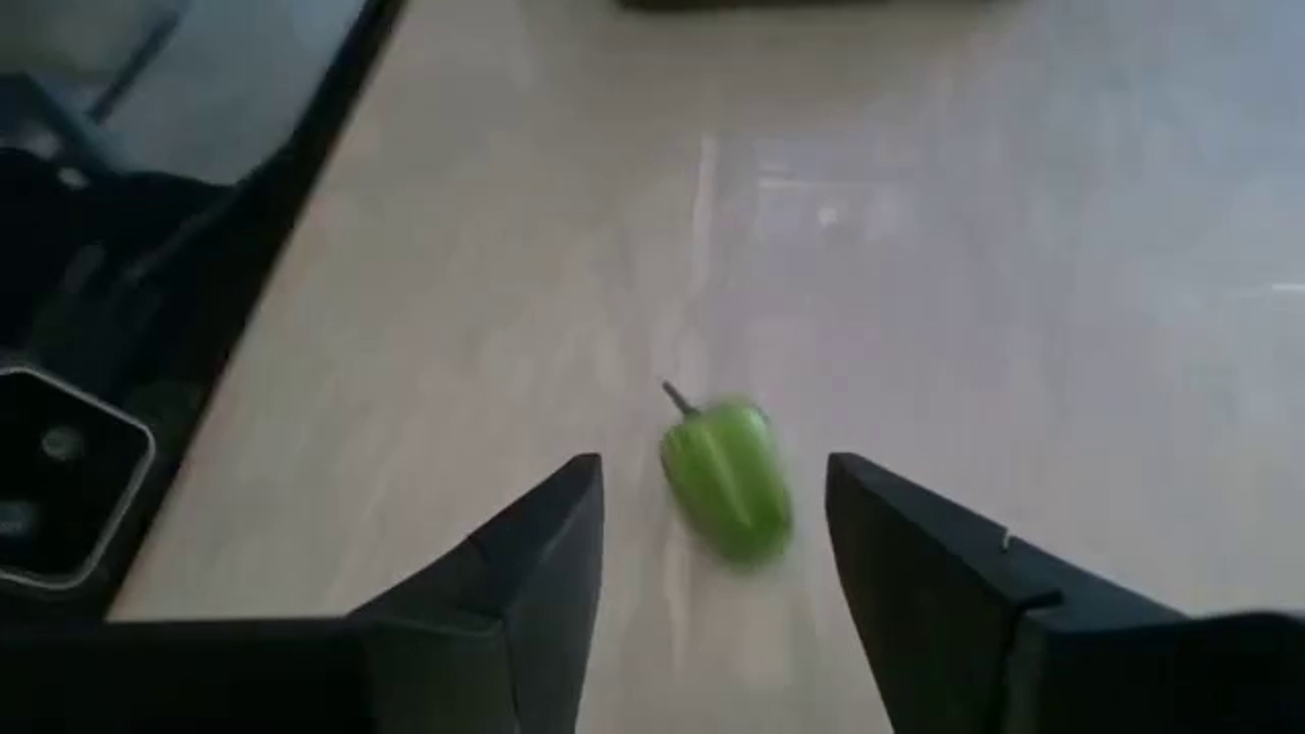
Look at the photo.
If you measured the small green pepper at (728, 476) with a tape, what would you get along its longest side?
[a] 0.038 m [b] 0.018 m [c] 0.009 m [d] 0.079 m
[a]
